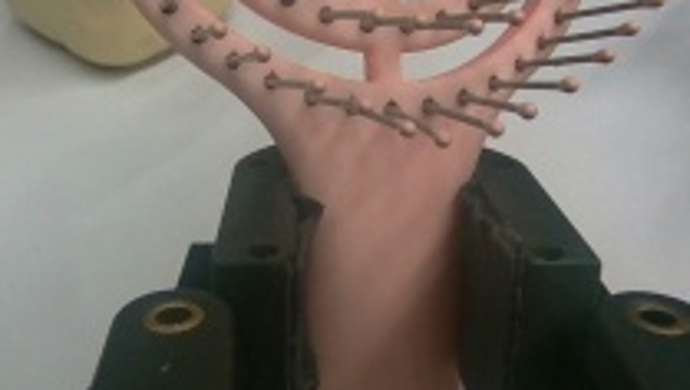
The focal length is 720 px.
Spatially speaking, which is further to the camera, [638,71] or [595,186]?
[638,71]

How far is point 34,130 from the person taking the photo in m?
0.266

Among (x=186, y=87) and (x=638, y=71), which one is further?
(x=638, y=71)

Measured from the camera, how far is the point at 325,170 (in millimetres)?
91

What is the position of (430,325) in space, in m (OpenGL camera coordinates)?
(0.011, -0.017, -0.093)

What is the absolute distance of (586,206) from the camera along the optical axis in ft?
0.876

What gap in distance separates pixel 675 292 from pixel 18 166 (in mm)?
231

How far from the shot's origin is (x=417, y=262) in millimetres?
94

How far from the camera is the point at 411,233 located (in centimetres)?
9.3

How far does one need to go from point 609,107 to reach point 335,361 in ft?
0.833

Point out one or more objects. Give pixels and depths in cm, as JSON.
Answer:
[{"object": "handle", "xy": [378, 282], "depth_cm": 9.3}]

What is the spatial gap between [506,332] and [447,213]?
22 millimetres

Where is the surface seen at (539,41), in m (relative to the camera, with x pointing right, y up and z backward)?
(0.024, 0.019, -0.090)

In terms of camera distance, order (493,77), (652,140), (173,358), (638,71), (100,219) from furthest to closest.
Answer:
(638,71) → (652,140) → (100,219) → (493,77) → (173,358)

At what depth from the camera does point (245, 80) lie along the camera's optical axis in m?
0.087

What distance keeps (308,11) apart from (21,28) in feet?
0.894

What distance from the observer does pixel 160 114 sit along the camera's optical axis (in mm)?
280

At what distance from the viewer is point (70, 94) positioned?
283 mm
